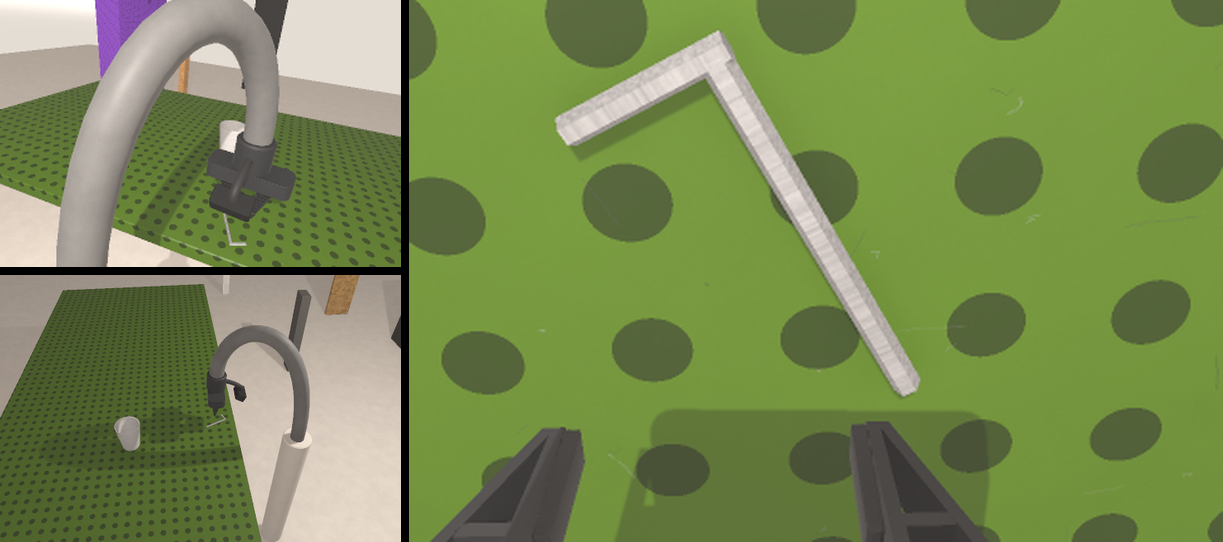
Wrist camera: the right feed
[request] To line the hand up with the hex key, how far left or right, and how far up or down?
A) 8 mm to the right and 22 mm down
B) 8 mm to the right and 22 mm up
[reply] B
[request] Project the fingertip-to-hex key vector onto the approach axis: how long is it?
A) 107 mm
B) 36 mm
C) 62 mm
[reply] B
